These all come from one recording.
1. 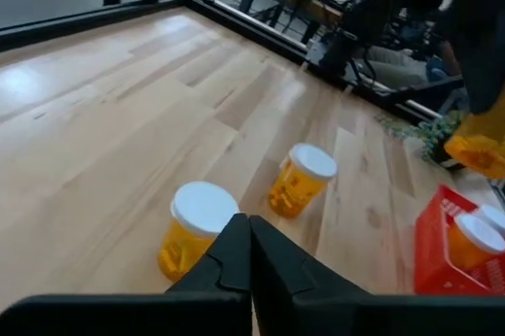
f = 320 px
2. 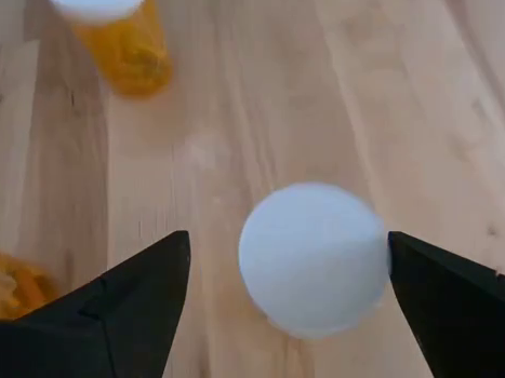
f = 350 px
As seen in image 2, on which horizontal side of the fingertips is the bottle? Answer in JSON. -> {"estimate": "left"}
